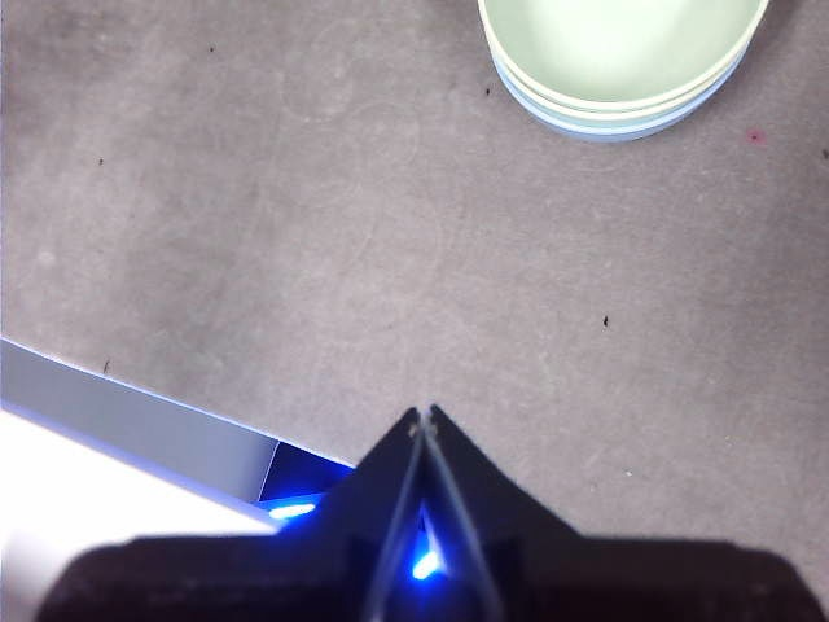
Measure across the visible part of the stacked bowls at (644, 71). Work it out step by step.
Real size ≈ 11.6 cm
Edge pixels: (496, 71), (733, 71)
Size in the image = 733 - 496 = 237 px
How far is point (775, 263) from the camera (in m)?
0.324
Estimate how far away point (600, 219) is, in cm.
35.2
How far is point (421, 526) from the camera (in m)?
0.127
